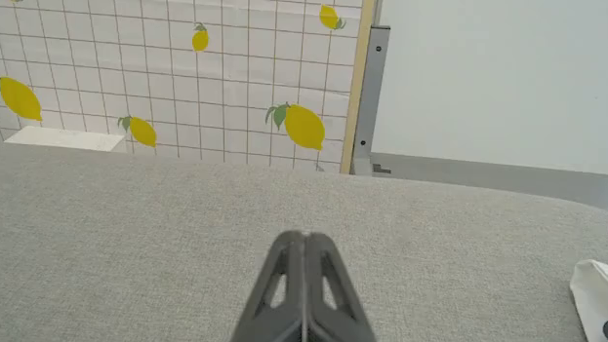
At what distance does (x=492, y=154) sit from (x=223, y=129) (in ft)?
2.05

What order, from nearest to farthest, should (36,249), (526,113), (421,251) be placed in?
(36,249), (421,251), (526,113)

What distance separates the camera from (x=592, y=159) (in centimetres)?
113.6

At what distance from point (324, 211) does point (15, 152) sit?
0.30 m

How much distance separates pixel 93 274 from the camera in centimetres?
29.9

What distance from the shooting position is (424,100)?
3.591 ft

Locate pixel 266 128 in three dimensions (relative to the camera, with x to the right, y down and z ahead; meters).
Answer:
(-0.076, -0.085, 0.973)

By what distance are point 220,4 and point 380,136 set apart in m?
0.48

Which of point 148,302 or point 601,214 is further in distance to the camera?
point 601,214

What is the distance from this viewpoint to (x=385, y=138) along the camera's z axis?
114.0 cm

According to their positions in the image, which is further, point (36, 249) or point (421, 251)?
point (421, 251)

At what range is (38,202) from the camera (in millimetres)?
370

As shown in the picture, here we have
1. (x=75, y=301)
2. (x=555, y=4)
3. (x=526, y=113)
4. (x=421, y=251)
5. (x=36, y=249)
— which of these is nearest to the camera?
(x=75, y=301)

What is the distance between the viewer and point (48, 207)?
1.192 feet

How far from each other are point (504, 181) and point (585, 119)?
23.3 centimetres

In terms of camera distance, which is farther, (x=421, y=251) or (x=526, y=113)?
(x=526, y=113)

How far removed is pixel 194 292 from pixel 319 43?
0.68 metres

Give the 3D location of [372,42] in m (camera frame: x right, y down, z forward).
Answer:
(0.139, -0.263, 1.012)

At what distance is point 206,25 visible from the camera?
0.89 metres

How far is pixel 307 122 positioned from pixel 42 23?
21.25 inches

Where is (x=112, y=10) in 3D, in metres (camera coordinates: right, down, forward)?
(-0.352, -0.295, 0.884)

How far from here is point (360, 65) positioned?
90.4 cm

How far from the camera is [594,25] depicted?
1001 mm
